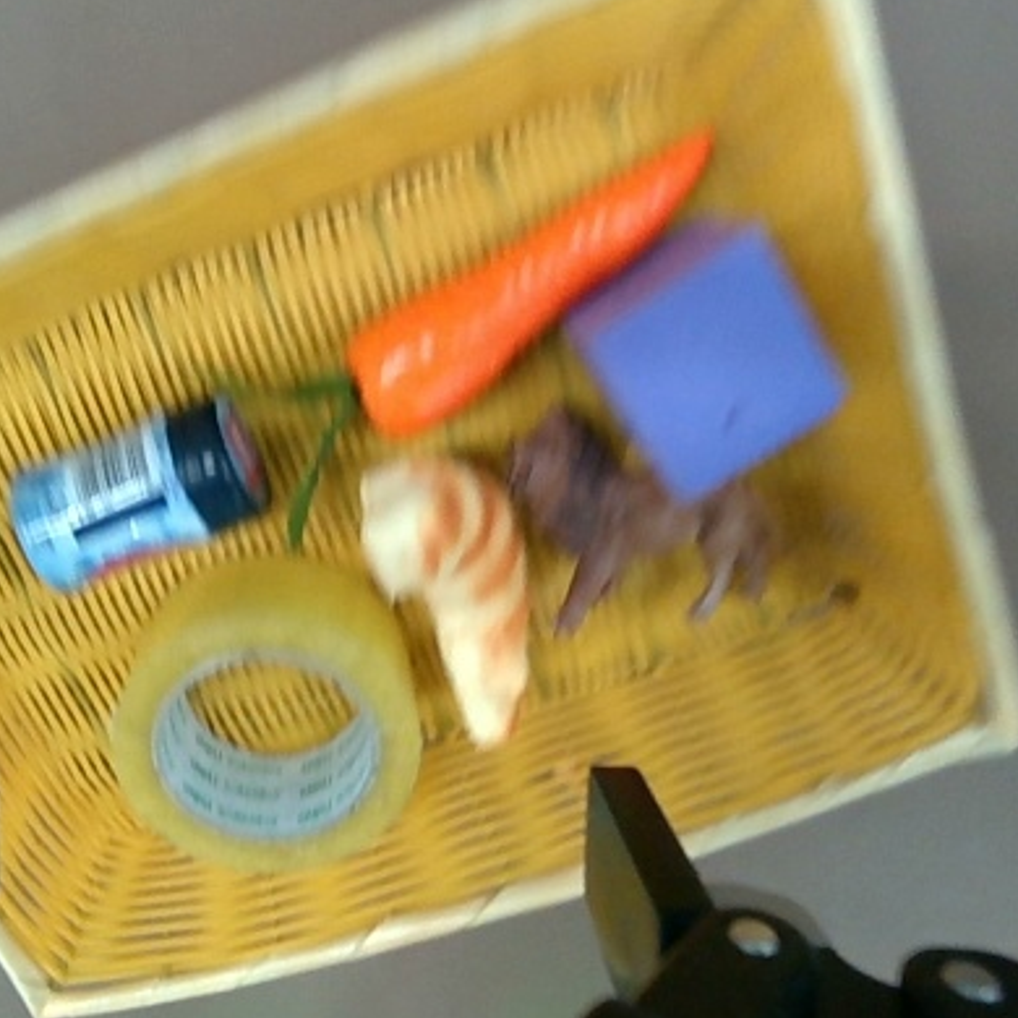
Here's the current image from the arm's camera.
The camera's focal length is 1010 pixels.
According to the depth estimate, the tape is 38.7 cm from the camera.
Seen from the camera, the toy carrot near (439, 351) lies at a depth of 32.8 cm.
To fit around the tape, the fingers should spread 10.8 cm.
